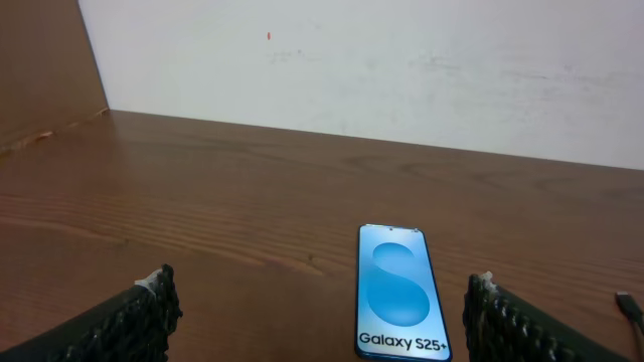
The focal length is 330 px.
lateral offset of the phone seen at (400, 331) from the gripper fingers?
Answer: 6.2 centimeters right
How far in front of the end effector tip, along its axis, is the phone?
Answer: 11.2 centimeters
